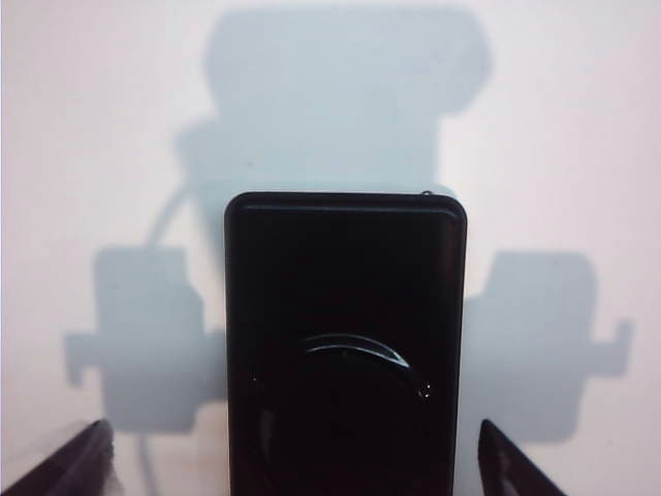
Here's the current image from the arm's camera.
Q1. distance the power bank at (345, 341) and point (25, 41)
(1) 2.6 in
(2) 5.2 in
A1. 2

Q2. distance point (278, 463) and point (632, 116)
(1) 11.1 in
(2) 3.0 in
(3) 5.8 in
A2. 3

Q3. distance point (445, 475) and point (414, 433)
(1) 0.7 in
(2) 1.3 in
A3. 1

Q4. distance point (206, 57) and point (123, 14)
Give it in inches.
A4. 1.1 in

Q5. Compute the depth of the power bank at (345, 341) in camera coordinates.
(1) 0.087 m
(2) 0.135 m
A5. 2

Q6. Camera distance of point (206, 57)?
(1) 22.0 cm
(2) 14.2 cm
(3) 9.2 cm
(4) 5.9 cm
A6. 2

